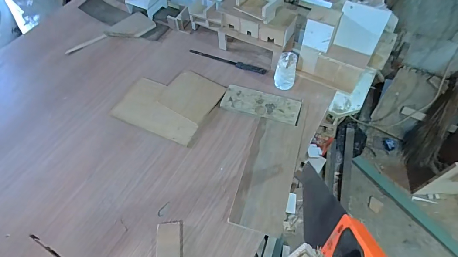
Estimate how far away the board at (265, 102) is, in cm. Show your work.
Edges: (224, 95), (299, 113)
Physical size across the line of sight ~ 24.1 cm
Apparent size = sqrt((299 - 224)**2 + (113 - 95)**2) = 77 px
Focal length ~ 280 px
Distance = focal length * physical size / apparent size = 280 * 24.1 / 77 = 87.6 cm
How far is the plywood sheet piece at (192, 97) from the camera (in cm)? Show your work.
Edges: (169, 83), (213, 107)
Physical size across the line of sight ~ 16.4 cm
Apparent size = sqrt((213 - 169)**2 + (107 - 83)**2) = 50 px
Distance = focal length * physical size / apparent size = 280 * 16.4 / 50 = 91.8 cm
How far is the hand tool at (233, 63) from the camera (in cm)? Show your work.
Edges: (190, 52), (266, 72)
Physical size across the line of sight ~ 28.4 cm
Apparent size = sqrt((266 - 190)**2 + (72 - 52)**2) = 79 px
Distance = focal length * physical size / apparent size = 280 * 28.4 / 79 = 100.7 cm
